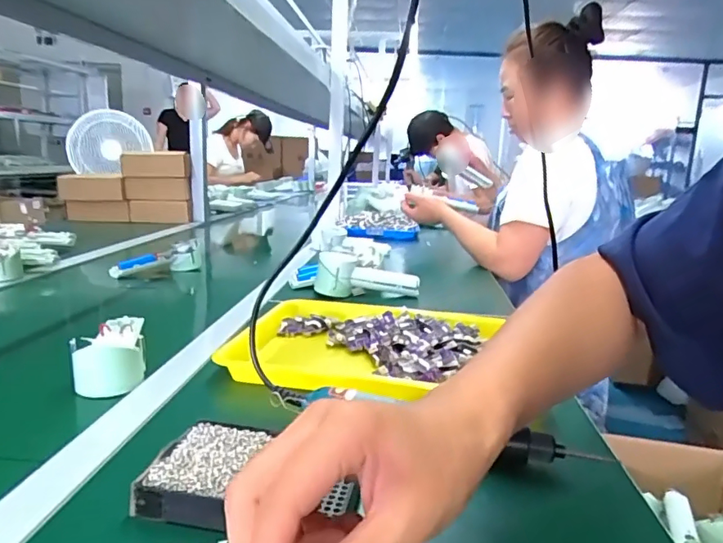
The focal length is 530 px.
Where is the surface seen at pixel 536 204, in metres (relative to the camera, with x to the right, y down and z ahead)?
(0.384, -0.148, 1.160)

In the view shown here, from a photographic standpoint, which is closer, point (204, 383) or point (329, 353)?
point (204, 383)

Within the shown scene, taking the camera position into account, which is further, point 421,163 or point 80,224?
point 421,163

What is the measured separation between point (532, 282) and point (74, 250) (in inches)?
39.40

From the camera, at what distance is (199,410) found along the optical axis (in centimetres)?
49.1

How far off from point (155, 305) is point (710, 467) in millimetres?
1089

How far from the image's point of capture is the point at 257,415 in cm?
50.0

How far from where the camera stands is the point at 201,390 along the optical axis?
0.524m

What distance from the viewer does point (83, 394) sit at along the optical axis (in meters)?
0.512

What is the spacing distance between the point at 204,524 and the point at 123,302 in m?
0.713

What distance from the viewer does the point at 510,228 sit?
1093 millimetres

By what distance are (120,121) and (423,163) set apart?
1.342 m

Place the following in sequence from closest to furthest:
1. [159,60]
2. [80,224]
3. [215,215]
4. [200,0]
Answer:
1. [200,0]
2. [159,60]
3. [80,224]
4. [215,215]

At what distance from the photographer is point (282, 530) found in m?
0.204

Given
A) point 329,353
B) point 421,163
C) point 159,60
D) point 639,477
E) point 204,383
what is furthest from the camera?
point 421,163

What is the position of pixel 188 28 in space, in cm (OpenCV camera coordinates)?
(-41.5, -58.4, 126.7)

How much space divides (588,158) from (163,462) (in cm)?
99.7

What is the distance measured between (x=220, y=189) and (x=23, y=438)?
198.8 cm

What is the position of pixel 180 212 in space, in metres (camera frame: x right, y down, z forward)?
(-0.578, -0.189, 1.685)

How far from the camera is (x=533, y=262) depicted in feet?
3.674

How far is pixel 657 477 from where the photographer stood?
3.287 feet

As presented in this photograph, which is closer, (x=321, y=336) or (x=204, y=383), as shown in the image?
(x=204, y=383)

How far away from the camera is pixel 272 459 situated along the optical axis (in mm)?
234
